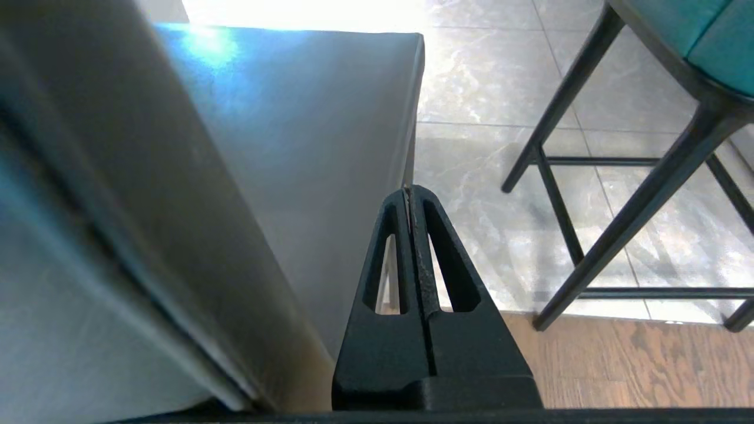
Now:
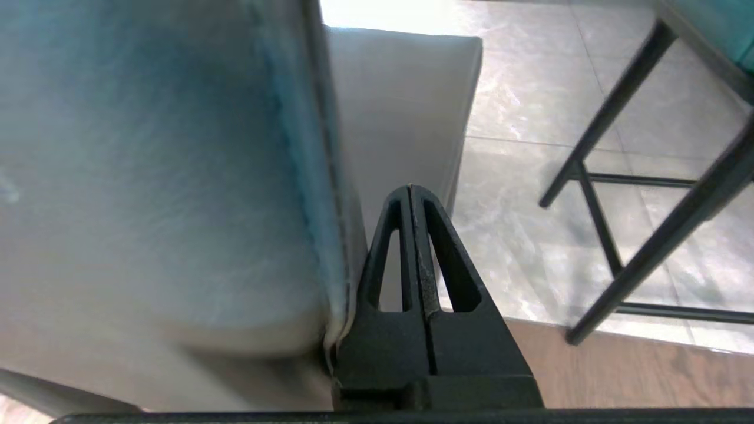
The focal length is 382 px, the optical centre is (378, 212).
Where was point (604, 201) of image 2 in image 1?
[562, 184]
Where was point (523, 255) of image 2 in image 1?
[488, 243]
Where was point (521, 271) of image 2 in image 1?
[487, 259]
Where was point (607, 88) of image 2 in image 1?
[562, 63]
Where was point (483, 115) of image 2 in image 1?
[442, 98]
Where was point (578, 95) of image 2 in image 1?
[535, 73]
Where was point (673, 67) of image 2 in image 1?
[624, 39]
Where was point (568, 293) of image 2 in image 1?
[533, 279]
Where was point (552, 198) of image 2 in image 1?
[514, 183]
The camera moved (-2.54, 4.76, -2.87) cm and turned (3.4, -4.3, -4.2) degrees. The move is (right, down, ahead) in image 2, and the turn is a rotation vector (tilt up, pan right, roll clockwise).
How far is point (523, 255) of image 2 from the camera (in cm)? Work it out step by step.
Same point in image 1: (488, 243)
Lens distortion: small
With the camera's turn undone = (488, 243) rotated by (-3.4, 4.3, 4.2) degrees = (517, 276)
Disparity in y = 276 - 255 = 21 px
Pixels from centre = 276 - 212 = 64 px
Depth = (focal length * move down - pixels from centre * move ahead) / disparity = (382 * 4.76 - 64 * (-2.87)) / 21 = (1818.32 - (-183.68)) / 21 = 2002 / 21 = 95.3 cm
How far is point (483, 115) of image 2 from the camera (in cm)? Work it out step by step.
Same point in image 1: (442, 98)
Lens distortion: small
With the camera's turn undone = (442, 98) rotated by (-3.4, 4.3, 4.2) degrees = (478, 127)
Disparity in y = 127 - 115 = 12 px
Pixels from centre = 127 - 212 = -85 px
Depth = (focal length * move down - pixels from centre * move ahead) / disparity = (382 * 4.76 - (-85) * (-2.87)) / 12 = (1818.32 - 243.95) / 12 = 1574.37 / 12 = 131.2 cm
